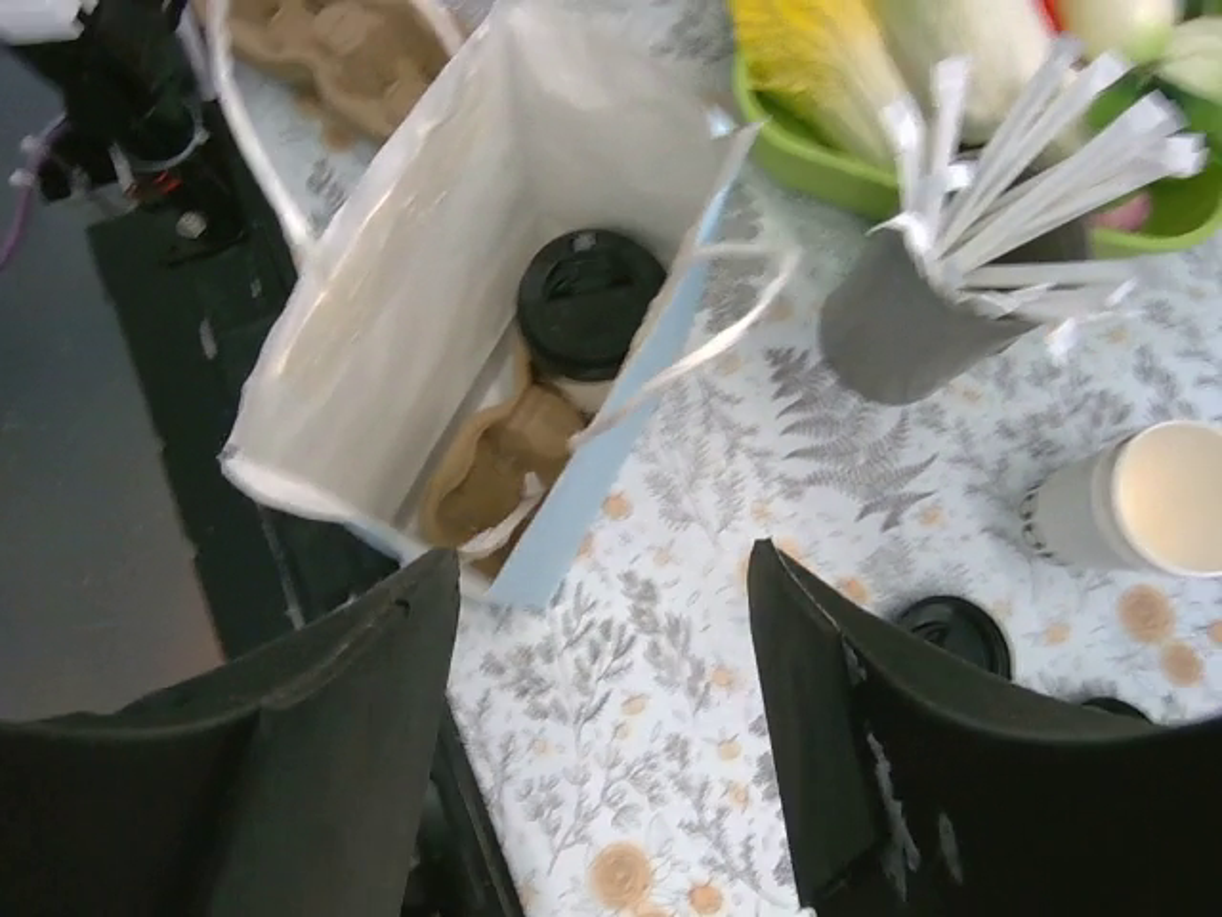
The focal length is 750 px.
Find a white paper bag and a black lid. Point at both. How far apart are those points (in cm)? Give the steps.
White paper bag: at (548, 132), depth ≈ 36.1 cm
Black lid: at (587, 287), depth ≈ 40.9 cm
Gap in the image plane ≈ 6.6 cm
Depth gap = 40.9 - 36.1 = 4.8 cm
Distance = √(gap in the image plane² + depth gap²) = √(6.6² + 4.8²) = 8.2 cm
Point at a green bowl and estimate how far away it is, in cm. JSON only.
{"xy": [1186, 214], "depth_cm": 51.4}
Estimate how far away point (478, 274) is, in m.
0.42
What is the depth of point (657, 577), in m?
0.52
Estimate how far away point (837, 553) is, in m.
0.53
